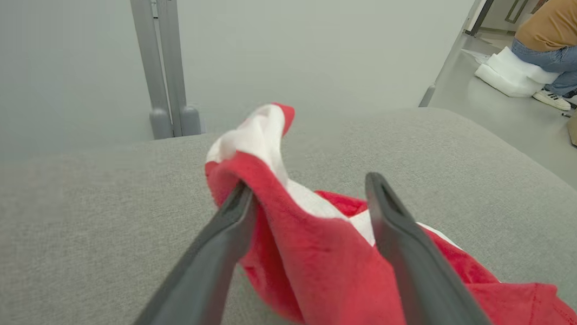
the point at column 10, row 70 distance from the person @ column 570, row 28: 248.7 centimetres.
the point at column 175, row 134 camera distance: 67.8 centimetres.
camera range to the person @ column 570, row 28: 142.4 centimetres.
